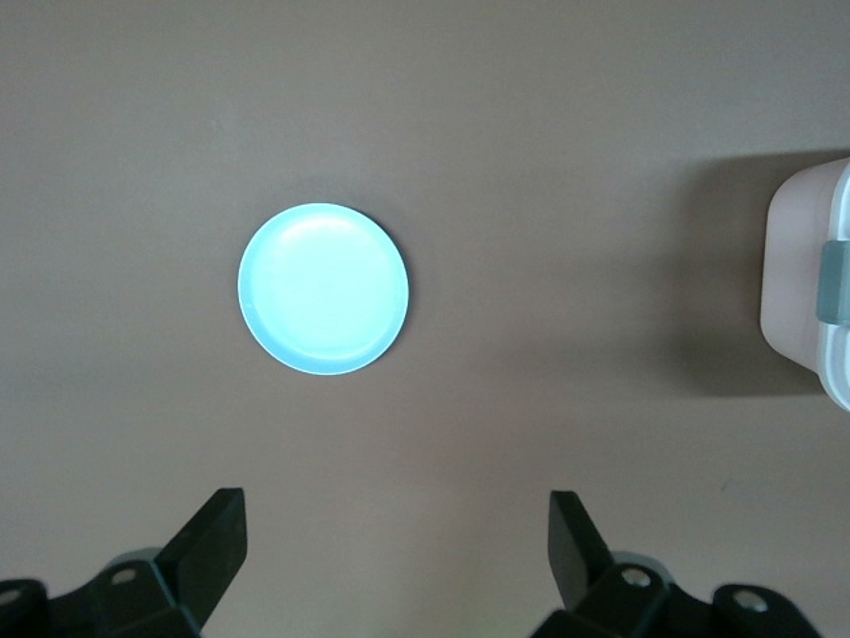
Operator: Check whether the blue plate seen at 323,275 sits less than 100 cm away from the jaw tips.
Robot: yes
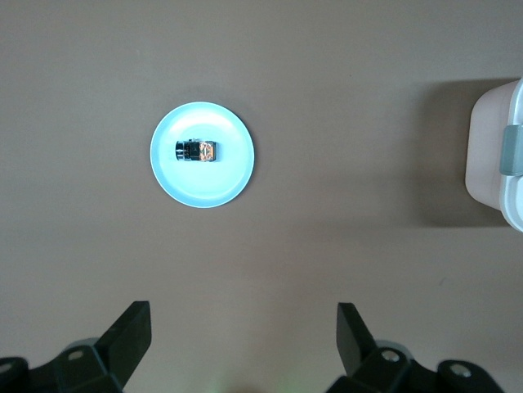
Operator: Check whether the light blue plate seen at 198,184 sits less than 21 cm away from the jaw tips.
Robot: no
